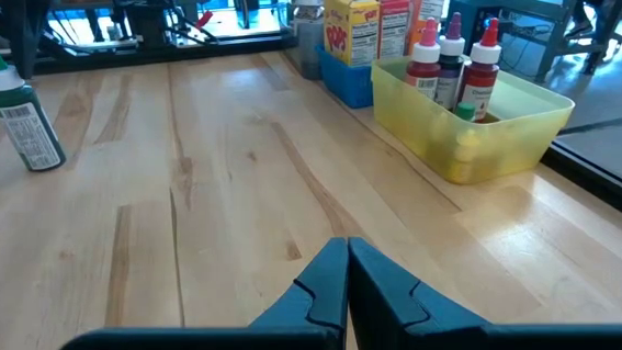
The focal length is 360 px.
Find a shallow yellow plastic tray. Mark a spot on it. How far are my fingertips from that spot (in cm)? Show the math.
Where the fingertips would meet: pixel (354, 258), depth ≈ 10.9 cm
Shallow yellow plastic tray: pixel (473, 153), depth ≈ 30.9 cm
Forward = object depth - fingertip depth = 30.9 - 10.9 = 20.0 cm
Right of the fingertips ≈ 12.3 cm
Down from the fingertips ≈ -5.7 cm
Total distance = sqrt(forward^2 + right^2 + down^2) = sqrt(20.0^2 + 12.3^2 + (-5.7)^2) = 24.2 cm
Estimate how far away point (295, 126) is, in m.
0.428
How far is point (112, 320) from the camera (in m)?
0.219
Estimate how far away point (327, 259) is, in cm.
8.8
